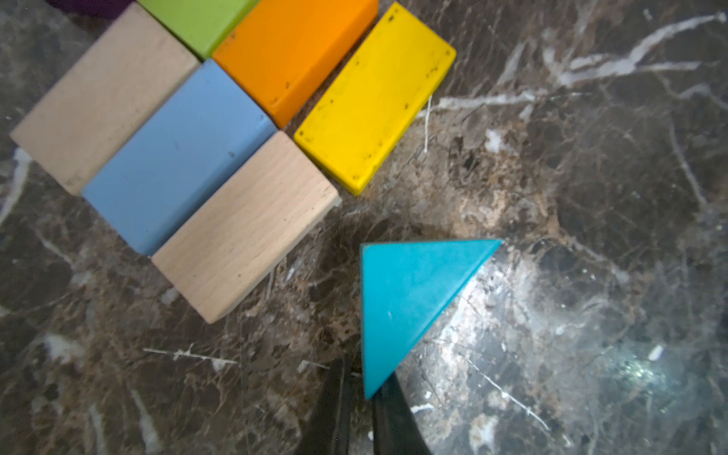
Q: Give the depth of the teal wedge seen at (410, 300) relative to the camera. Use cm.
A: Looks like 7.2 centimetres.
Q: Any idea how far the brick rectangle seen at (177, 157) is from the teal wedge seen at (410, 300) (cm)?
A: roughly 8.6 centimetres
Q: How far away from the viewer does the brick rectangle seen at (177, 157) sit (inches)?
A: Estimated at 3.3 inches.
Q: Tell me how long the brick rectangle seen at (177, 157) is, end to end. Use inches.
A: Best guess, 2.4 inches.
